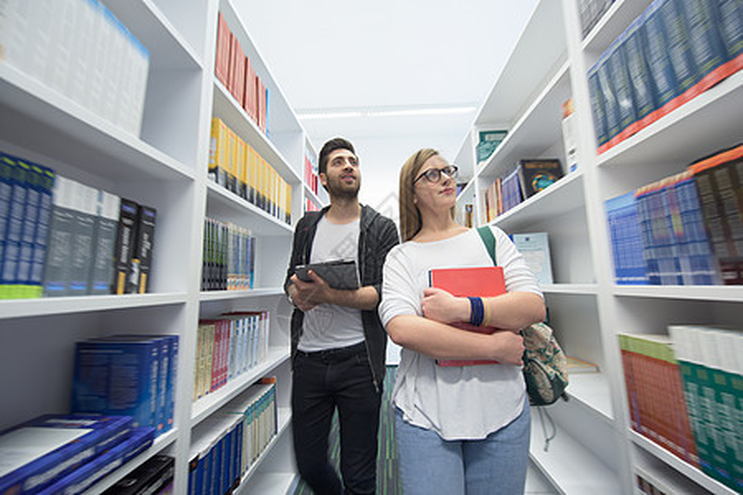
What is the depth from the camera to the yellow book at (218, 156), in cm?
114.4
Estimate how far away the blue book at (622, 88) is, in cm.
88.9
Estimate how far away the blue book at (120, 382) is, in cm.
75.6
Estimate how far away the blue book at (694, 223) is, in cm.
70.8
